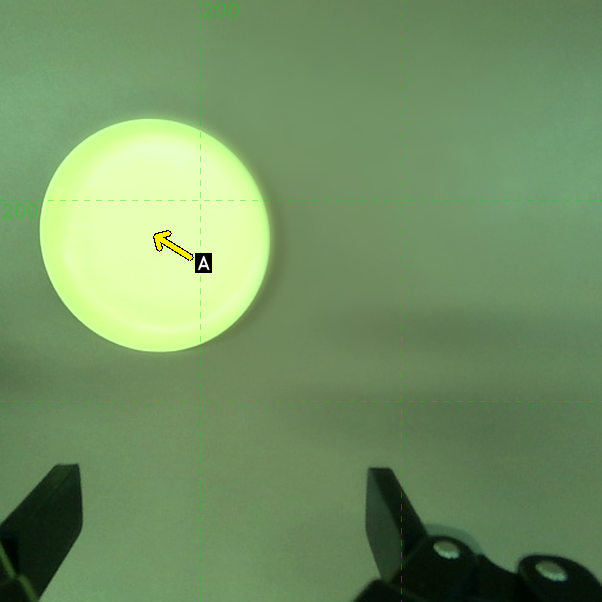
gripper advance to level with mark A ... 25 centimeters
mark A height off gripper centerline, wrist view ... 9 centimeters up
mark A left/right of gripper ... Left
